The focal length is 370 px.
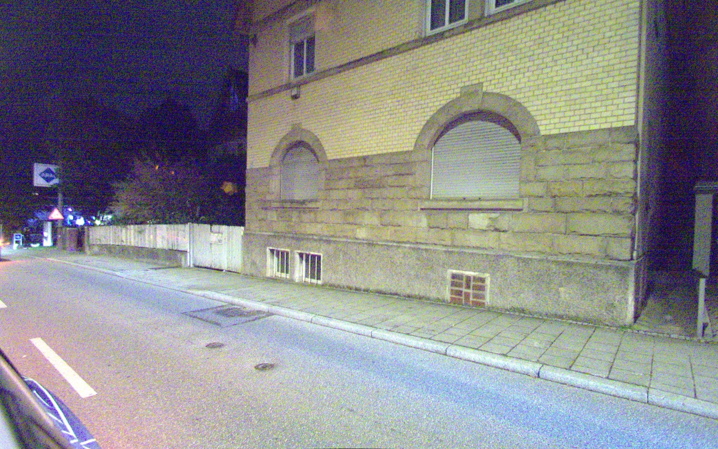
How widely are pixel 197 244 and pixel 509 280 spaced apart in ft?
34.8

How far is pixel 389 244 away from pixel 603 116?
4.02 metres

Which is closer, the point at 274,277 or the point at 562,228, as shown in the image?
the point at 562,228

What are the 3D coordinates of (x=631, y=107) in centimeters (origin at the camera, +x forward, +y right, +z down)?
(497, 371, -150)

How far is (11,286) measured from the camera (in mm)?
10142

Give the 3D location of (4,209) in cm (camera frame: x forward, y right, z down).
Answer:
(3756, -3510, -135)

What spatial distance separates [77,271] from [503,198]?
48.8 ft

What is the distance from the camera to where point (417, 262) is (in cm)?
701

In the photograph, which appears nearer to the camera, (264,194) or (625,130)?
(625,130)

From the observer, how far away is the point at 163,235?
14.7m

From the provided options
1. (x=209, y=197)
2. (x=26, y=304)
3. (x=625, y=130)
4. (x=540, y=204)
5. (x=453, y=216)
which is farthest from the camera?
(x=209, y=197)

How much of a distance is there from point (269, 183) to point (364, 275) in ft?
13.4

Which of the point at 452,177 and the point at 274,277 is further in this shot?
the point at 274,277

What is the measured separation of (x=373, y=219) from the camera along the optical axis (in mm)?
7790

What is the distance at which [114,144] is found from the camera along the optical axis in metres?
28.1

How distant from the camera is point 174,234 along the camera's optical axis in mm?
13953

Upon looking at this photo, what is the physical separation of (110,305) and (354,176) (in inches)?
216

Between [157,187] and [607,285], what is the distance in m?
17.1

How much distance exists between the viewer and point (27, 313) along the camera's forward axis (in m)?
6.68

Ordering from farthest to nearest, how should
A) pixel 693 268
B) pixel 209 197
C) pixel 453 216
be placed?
1. pixel 209 197
2. pixel 693 268
3. pixel 453 216

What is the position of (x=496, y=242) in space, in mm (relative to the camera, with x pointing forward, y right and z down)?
(6101, 2344, 299)

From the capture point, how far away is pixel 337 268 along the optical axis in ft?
27.5

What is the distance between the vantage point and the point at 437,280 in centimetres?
677
